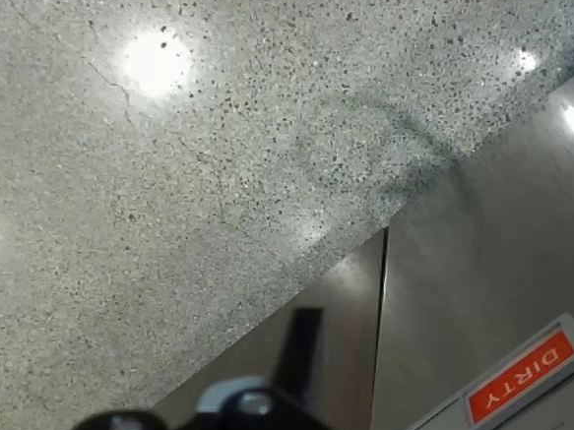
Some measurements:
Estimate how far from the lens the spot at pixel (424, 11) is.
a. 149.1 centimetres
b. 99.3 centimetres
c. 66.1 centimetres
b
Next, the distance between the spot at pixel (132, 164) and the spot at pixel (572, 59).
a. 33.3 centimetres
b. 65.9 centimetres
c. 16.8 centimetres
b
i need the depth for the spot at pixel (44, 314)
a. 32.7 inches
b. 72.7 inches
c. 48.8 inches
c
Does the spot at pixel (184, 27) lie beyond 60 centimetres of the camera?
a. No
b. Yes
b
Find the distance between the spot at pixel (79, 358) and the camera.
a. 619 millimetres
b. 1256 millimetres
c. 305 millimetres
b
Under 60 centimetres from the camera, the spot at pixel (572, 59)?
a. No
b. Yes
a
